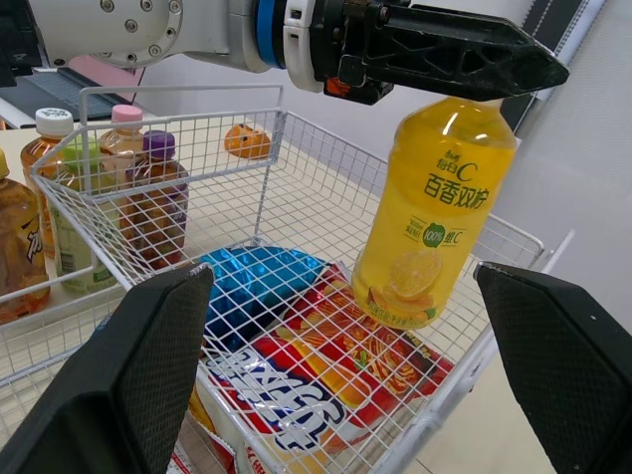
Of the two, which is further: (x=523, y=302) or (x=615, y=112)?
(x=615, y=112)

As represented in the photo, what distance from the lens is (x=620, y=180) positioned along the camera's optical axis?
1.965 ft

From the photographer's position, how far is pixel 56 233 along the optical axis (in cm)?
34.5

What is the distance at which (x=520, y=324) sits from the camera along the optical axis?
3.27 inches

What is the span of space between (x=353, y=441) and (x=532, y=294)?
0.700ft

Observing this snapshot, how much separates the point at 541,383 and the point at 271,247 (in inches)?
11.47

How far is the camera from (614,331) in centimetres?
6.5

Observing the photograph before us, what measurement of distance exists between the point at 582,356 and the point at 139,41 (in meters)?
0.218

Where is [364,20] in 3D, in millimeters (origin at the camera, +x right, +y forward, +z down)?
(19, 153, -85)

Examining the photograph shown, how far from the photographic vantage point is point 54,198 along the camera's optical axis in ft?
0.731

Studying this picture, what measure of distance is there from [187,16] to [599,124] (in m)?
0.654

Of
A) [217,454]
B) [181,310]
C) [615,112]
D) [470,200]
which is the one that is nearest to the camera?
[181,310]

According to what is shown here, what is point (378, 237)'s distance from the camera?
0.703ft

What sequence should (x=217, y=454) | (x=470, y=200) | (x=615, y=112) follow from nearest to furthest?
(x=470, y=200)
(x=217, y=454)
(x=615, y=112)

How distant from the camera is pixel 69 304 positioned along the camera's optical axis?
0.368m

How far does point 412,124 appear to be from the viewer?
0.586 ft

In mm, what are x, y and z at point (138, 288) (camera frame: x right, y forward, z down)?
(-35, 76, 10)

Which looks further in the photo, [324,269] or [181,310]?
[324,269]

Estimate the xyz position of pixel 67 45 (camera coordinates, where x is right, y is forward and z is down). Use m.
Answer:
(-0.118, 0.183, -0.091)

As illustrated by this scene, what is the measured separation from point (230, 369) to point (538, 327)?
8.93 inches

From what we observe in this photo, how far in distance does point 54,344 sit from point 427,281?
31.9 cm

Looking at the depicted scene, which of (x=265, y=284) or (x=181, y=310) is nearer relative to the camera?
(x=181, y=310)

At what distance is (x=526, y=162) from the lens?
0.689 m
